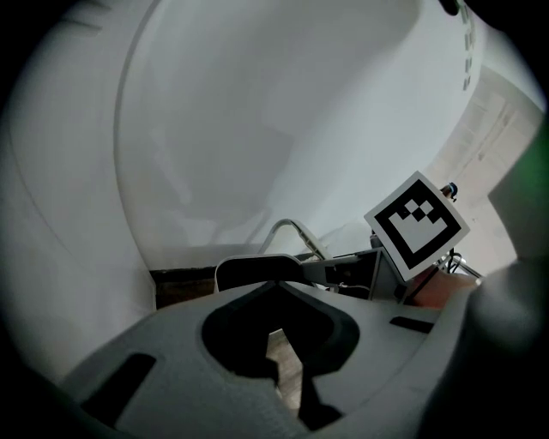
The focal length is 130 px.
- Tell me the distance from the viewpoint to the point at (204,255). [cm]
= 32.3
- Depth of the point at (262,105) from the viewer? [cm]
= 11.8
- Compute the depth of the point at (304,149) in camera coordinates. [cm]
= 19.0
